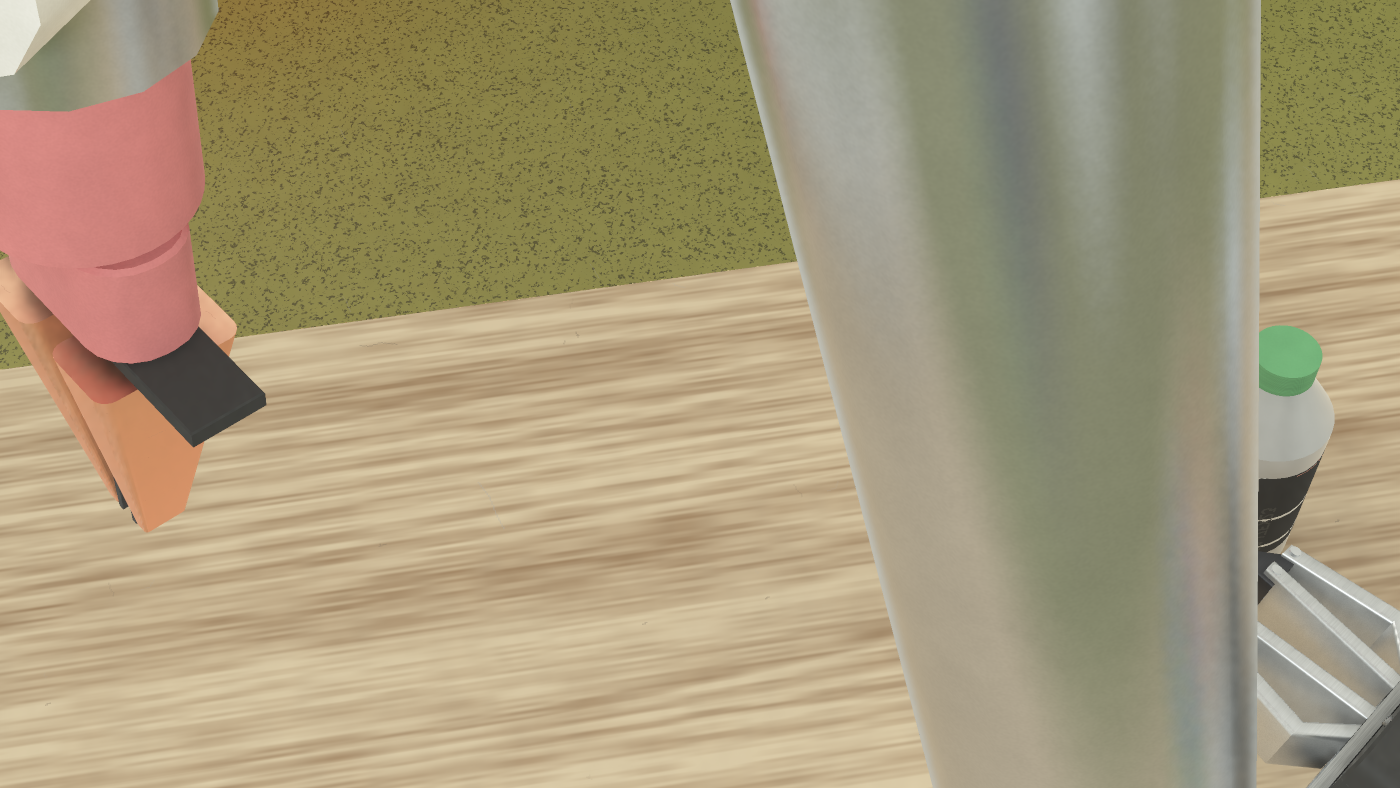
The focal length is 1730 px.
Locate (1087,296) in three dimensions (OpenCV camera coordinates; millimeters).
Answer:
(56, -14, 252)

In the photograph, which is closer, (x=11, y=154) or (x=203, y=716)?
(x=11, y=154)

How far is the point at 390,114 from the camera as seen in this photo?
81.42 inches

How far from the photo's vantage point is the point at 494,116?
2.06m

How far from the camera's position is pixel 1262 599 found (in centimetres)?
68.4

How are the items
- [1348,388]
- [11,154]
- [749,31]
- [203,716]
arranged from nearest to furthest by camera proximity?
1. [749,31]
2. [11,154]
3. [203,716]
4. [1348,388]

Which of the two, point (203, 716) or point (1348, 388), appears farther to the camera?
point (1348, 388)

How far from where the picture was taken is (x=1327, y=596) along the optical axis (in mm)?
685

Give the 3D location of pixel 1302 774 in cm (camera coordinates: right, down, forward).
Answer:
(27.2, 17.2, 78.3)

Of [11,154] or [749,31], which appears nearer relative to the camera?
[749,31]

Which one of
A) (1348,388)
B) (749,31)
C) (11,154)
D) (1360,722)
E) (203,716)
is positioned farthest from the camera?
(1348,388)

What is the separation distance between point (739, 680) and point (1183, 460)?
554mm

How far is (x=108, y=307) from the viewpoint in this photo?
444mm

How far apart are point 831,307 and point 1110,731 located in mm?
115

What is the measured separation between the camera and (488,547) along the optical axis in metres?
0.88

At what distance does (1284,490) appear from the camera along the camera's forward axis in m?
0.79

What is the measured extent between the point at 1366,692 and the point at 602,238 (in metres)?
1.35

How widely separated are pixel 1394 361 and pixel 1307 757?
355 mm

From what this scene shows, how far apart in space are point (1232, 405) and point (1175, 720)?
0.08 m

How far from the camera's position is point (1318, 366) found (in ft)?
2.48

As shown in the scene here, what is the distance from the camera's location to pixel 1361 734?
643mm

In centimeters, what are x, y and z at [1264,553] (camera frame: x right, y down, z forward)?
(22.3, 6.3, 68.6)

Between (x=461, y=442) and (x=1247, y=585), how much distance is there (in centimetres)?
62.5
